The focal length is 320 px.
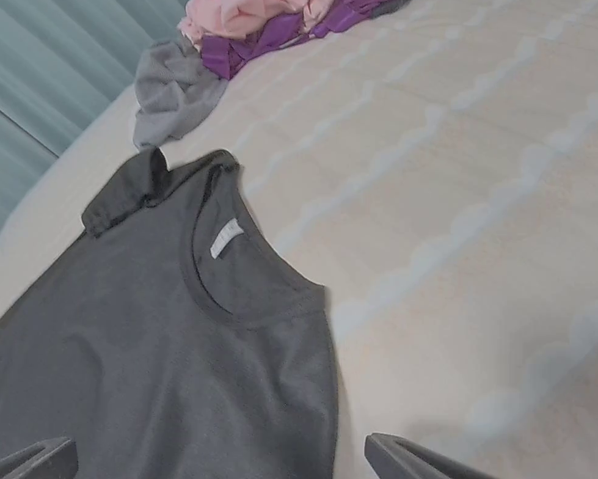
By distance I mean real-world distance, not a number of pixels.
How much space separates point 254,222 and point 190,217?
3.12 inches

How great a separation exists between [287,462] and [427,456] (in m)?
0.073

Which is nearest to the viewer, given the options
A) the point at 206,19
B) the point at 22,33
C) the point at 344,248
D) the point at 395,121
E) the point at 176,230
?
the point at 344,248

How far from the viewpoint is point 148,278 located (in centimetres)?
25.6

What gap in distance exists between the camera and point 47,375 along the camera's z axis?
24.1cm

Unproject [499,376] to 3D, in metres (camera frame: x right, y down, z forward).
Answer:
(0.086, 0.052, 0.118)

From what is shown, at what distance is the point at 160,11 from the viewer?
120.9 centimetres

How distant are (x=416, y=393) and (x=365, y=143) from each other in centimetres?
17.3

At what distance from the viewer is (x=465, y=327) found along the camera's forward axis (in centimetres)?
13.6

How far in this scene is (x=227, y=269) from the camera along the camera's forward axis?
0.220 metres

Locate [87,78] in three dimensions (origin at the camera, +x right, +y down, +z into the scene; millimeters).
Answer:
(-950, -816, 1222)

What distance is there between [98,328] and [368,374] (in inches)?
9.56

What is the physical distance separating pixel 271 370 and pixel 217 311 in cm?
6.1

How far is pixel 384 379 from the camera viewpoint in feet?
0.449

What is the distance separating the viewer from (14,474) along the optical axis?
1.59 inches

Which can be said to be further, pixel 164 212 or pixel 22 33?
pixel 22 33

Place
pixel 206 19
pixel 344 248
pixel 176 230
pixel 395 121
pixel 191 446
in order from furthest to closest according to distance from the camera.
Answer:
pixel 206 19
pixel 176 230
pixel 395 121
pixel 344 248
pixel 191 446

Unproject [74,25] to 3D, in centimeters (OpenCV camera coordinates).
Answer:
(-92.2, -102.1, 106.0)

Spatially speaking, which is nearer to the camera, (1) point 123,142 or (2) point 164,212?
(2) point 164,212

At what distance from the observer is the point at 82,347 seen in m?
0.239

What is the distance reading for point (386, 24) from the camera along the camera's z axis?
1.131ft

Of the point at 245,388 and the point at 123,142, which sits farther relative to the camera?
the point at 123,142

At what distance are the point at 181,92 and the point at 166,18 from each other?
1246 mm
